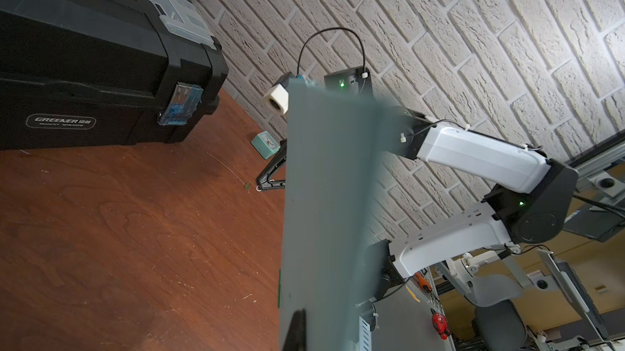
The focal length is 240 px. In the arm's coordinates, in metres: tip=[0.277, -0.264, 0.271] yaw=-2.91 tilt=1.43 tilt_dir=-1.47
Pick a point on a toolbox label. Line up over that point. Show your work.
Toolbox label: pixel (36, 120)
Spot straight below the gripper: below the picture
Error right in the picture: about -0.209 m
Error up in the picture: about 0.195 m
Picture right, in the arm's axes = (cos(yaw), sin(yaw)) = (cos(-2.91), sin(-2.91)) = (-0.973, -0.230)
Picture up, in the arm's axes = (-sin(yaw), cos(yaw)) = (0.230, -0.973)
Move = error right * picture right + error up * picture up = -0.209 * (-0.973, -0.230) + 0.195 * (0.230, -0.973) = (0.248, -0.142) m
Target = tip + move = (0.277, -0.264) + (0.248, -0.142) = (0.525, -0.406) m
Distance to move = sqrt(0.248^2 + (-0.142)^2) = 0.286 m
Lined up already (within 0.02 m)? 0.286 >= 0.02, so no
